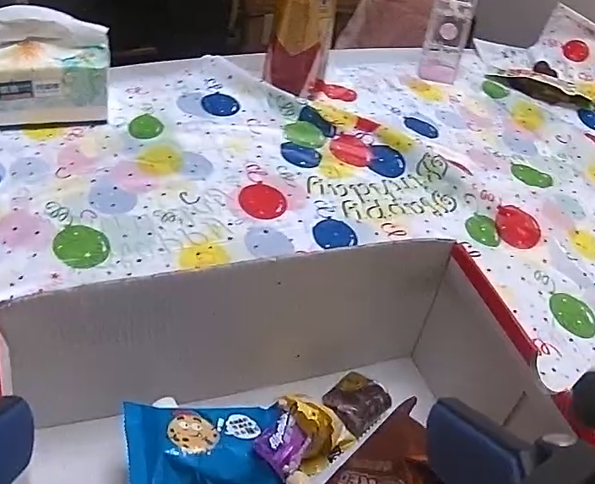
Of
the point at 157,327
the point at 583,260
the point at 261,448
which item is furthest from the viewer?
the point at 583,260

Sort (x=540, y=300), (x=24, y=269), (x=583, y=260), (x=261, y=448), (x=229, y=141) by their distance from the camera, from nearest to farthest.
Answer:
(x=261, y=448), (x=24, y=269), (x=540, y=300), (x=583, y=260), (x=229, y=141)

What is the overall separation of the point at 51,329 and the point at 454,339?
24.4 centimetres

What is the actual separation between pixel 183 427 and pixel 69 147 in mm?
373

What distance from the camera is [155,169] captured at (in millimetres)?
572

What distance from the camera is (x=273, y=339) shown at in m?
0.378

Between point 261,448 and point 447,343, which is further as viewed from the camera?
point 447,343

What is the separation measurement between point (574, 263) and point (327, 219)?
0.778 feet

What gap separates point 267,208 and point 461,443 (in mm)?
439

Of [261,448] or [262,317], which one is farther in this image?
[262,317]

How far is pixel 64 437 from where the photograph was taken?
0.347m

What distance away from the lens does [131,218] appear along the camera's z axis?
0.515 meters

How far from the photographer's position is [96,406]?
0.354m

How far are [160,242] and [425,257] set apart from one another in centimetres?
22.0

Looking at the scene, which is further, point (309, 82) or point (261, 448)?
point (309, 82)

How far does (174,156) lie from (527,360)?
0.391 meters

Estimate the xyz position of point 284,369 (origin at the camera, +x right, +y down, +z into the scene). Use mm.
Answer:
(-8, 82, 399)

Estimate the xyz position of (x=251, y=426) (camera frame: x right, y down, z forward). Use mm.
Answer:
(-23, 95, 315)

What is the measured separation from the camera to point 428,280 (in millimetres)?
396

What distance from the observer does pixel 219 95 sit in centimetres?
69.5

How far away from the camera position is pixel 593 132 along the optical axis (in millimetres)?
784

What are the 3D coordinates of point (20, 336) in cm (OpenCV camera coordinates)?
(-14.2, 4.9, 30.0)

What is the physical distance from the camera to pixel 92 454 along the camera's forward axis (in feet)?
1.127
